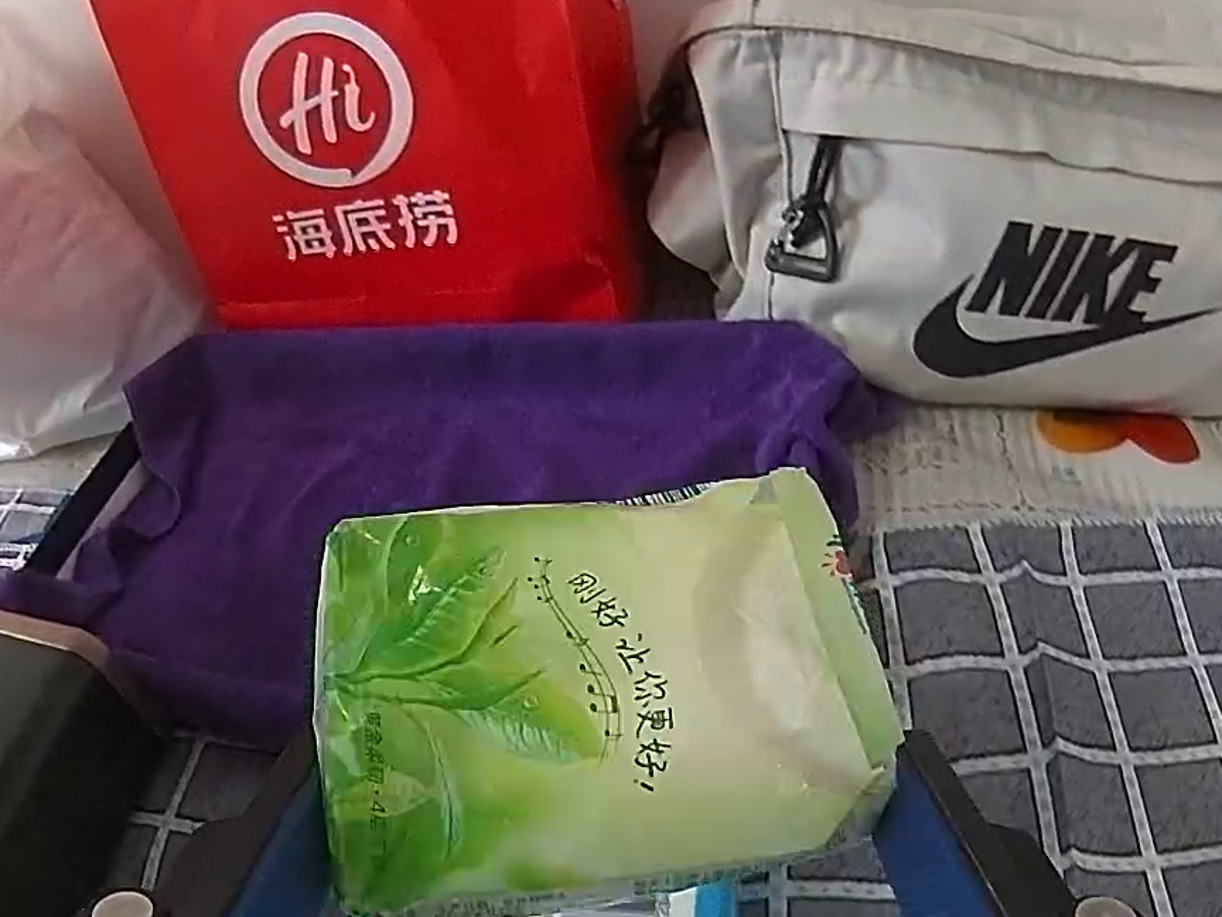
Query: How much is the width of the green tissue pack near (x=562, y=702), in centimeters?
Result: About 7.2 cm
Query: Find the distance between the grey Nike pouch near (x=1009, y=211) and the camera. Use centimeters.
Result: About 31.2 cm
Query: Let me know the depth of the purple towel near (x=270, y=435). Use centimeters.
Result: About 41.5 cm
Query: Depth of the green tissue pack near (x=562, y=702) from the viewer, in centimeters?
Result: About 10.4 cm
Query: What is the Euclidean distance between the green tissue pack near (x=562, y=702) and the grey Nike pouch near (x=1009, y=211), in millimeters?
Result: About 302 mm
